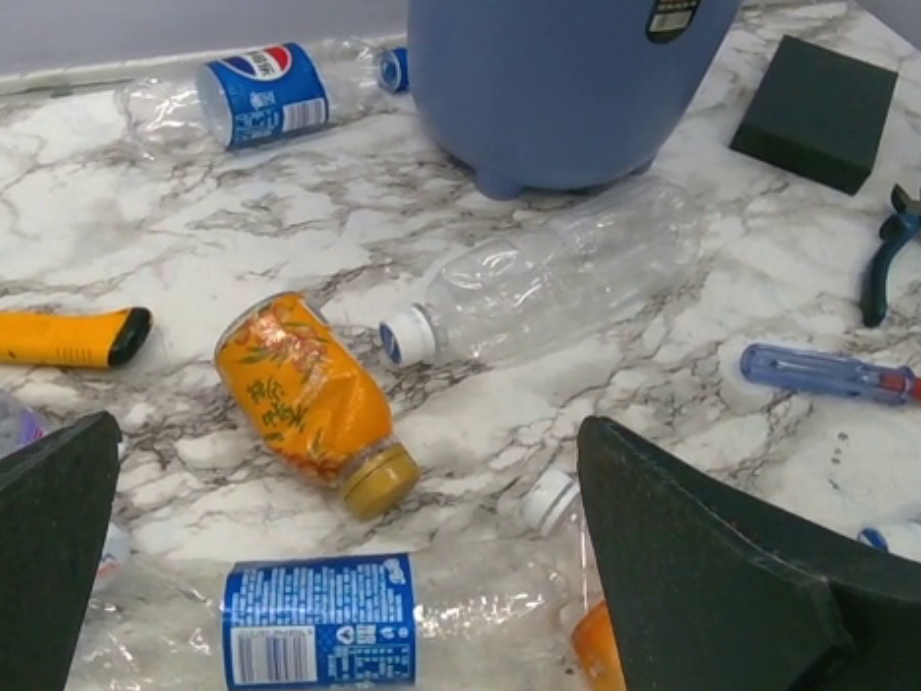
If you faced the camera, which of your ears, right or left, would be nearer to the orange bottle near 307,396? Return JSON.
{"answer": "right"}

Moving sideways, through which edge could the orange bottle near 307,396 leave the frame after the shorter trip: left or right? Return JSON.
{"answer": "left"}

